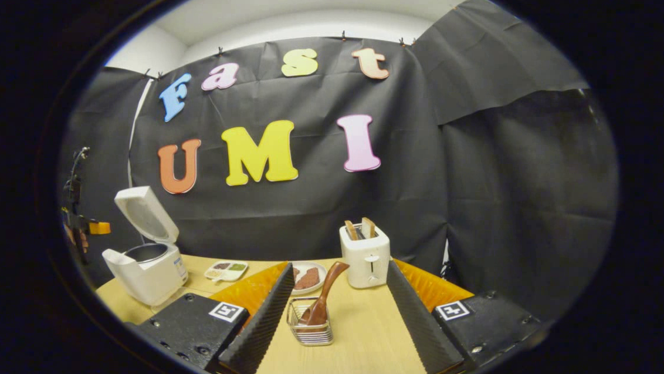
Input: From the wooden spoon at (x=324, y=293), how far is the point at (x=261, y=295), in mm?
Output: 272 millimetres
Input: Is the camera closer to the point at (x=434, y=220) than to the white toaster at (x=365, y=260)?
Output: no
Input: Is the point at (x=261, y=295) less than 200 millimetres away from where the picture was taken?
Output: yes
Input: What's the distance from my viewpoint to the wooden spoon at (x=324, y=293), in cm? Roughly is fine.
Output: 31 centimetres
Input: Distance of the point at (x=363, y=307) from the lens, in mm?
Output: 372 millimetres
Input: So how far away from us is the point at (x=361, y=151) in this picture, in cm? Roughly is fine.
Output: 82 centimetres
